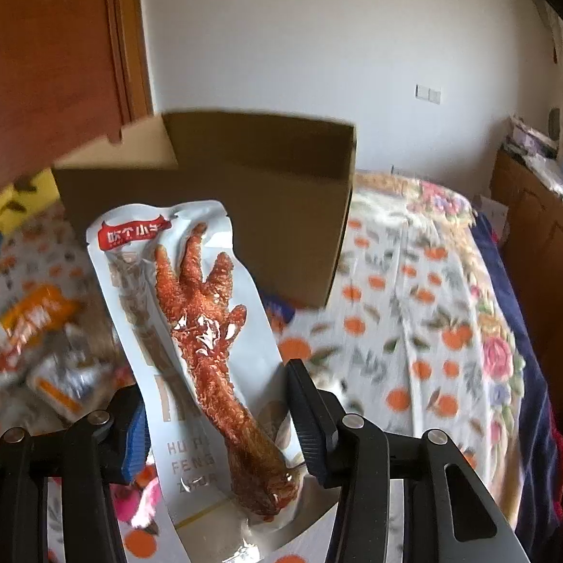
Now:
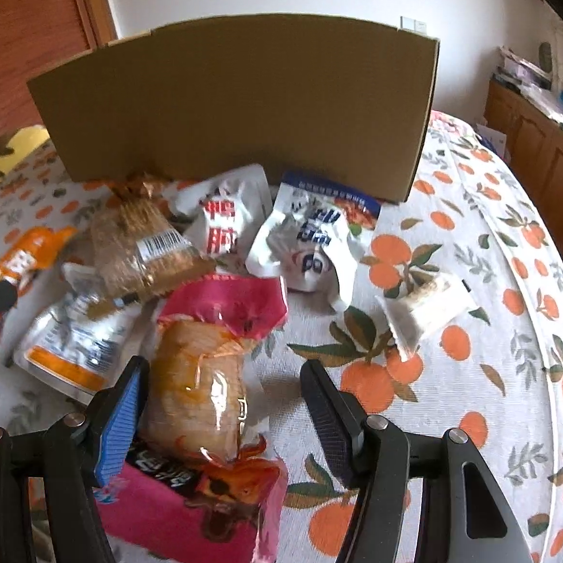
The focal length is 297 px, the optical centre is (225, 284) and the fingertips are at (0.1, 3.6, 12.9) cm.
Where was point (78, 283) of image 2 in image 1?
[73, 341]
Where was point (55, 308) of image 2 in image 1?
[56, 353]
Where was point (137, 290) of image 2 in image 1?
[109, 355]
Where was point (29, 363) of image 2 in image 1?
[37, 387]
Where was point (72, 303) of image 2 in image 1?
[68, 352]
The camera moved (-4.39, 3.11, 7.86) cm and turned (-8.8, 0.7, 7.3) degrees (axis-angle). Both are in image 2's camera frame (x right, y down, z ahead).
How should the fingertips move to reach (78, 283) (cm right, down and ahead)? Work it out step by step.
Same point in image 1: (73, 341)
Lens distortion: too large to triangulate
Depth by eye ≈ 15.1 cm
Right of the camera ≈ -8.2 cm
Down from the camera ≈ -0.1 cm
From the fingertips = (right, down, depth) - fingertips = (-8.2, -0.1, 15.1) - (0.1, 3.6, 12.9) = (-8.3, -3.7, 2.2) cm
Is that point where the fingertips would close? no
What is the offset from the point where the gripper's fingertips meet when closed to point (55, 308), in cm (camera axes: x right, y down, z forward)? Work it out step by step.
Same point in image 1: (56, 353)
Lens distortion: too large to triangulate
Depth by eye ≈ 14.3 cm
Right of the camera ≈ -9.3 cm
Down from the camera ≈ 1.3 cm
From the fingertips = (right, down, depth) - fingertips = (-9.3, 1.3, 14.3) - (0.1, 3.6, 12.9) = (-9.4, -2.3, 1.4) cm
Is that point where the fingertips would close? no
